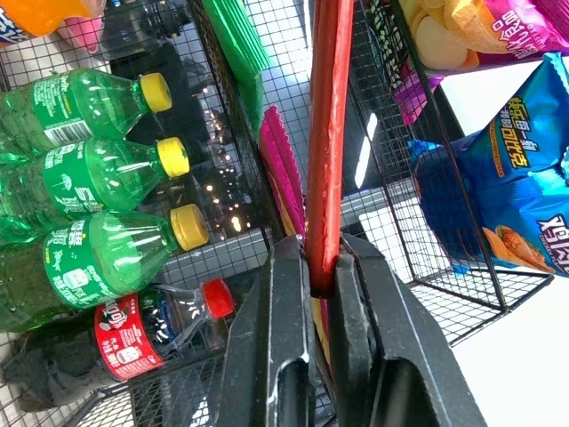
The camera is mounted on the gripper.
Can I get the width of the cap at 172,155? Reply in plain English.
Answer: In reality, the cap at 172,155 is 21 millimetres wide.
farther from camera: the bottle at 100,258 or the cap at 172,155? Reply in plain English.
Answer: Measured from the camera, the farther of the bottle at 100,258 and the cap at 172,155 is the cap.
